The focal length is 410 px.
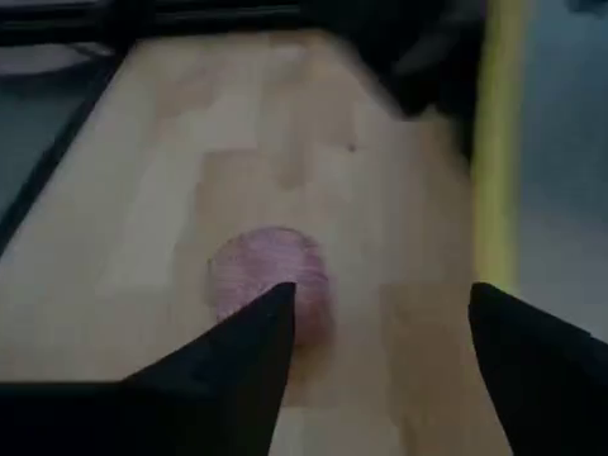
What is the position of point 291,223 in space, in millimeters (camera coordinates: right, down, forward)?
(-8, -3, 285)

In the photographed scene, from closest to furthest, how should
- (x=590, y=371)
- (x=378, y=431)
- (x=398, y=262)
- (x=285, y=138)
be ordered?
(x=590, y=371)
(x=378, y=431)
(x=398, y=262)
(x=285, y=138)

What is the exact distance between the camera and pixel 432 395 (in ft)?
0.64

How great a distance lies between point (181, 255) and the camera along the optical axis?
0.28 meters

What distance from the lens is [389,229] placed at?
0.891ft

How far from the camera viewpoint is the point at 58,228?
0.30m

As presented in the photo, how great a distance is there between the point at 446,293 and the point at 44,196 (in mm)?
302

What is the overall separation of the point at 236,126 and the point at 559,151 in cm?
26.7

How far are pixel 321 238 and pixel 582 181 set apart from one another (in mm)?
192

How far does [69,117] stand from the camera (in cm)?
40.6

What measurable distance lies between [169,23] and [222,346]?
20.56 inches

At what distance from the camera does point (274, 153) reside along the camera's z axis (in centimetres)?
34.0

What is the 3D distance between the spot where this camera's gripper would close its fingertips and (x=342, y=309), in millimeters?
130

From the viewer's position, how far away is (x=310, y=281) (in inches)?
7.95

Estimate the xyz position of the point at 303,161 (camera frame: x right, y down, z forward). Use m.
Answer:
(0.000, -0.053, 0.330)

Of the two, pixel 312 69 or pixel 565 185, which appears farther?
pixel 312 69

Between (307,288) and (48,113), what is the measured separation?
0.36 m

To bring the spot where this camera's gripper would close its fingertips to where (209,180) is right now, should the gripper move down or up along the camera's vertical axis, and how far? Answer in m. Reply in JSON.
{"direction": "up", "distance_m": 0.055}

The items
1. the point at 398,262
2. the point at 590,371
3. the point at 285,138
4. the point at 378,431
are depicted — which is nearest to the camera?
the point at 590,371

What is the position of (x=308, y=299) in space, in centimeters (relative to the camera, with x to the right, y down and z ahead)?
(0.2, 3.4, 19.6)

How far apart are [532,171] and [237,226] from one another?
21.7 centimetres

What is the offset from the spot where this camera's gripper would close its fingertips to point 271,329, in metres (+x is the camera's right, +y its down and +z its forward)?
(-0.027, 0.001, -0.026)

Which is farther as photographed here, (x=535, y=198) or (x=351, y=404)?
(x=535, y=198)

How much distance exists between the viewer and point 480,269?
0.24m

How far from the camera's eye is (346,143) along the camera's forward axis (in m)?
0.34

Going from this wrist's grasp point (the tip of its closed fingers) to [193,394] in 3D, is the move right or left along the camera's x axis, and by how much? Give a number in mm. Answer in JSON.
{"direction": "left", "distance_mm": 34}
